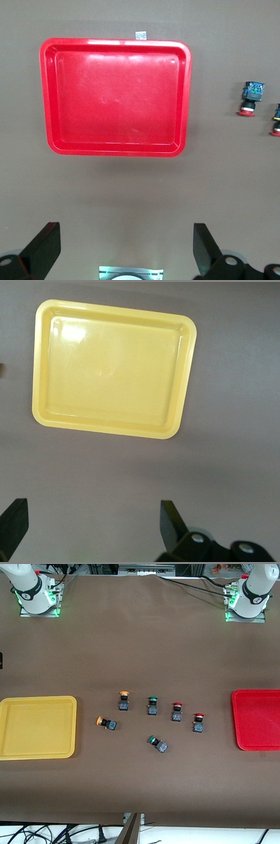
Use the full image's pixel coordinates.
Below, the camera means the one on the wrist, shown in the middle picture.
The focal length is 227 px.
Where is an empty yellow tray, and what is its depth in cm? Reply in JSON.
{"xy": [113, 369], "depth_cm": 50.8}
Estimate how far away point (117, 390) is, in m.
0.519
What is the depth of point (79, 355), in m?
0.501
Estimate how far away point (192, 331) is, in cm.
46.2
